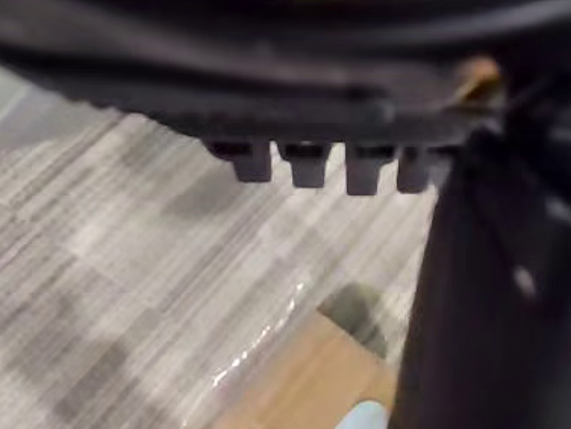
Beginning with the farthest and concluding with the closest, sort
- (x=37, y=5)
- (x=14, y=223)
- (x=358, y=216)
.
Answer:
(x=358, y=216), (x=14, y=223), (x=37, y=5)

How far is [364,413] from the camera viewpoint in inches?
23.61

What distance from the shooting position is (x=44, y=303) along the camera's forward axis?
673 mm

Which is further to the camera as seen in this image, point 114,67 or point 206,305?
point 206,305

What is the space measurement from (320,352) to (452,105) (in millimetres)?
697

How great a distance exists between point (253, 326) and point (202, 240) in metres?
0.20

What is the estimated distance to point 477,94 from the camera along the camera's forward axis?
0.189 ft

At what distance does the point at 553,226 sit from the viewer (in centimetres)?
4.4

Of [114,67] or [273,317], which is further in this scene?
[273,317]

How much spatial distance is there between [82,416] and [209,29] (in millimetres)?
809

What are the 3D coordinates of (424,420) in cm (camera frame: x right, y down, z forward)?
(1.9, 2.8, 6.1)

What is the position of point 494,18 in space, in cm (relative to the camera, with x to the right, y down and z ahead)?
(2.4, -2.2, 4.8)

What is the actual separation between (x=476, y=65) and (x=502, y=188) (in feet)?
0.05

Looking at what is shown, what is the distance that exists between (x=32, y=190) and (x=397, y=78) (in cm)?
66.7

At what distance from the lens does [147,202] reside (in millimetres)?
695

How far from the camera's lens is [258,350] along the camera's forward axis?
806mm

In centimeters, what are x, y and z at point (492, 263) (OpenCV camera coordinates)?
(2.4, 0.6, 5.0)

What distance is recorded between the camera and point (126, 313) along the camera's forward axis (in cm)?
72.7

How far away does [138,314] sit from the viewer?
73.6cm

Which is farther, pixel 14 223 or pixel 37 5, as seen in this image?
pixel 14 223

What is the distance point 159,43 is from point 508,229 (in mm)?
47

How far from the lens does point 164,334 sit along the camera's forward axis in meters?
0.77

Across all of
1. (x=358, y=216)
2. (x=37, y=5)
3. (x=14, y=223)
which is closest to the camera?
(x=37, y=5)
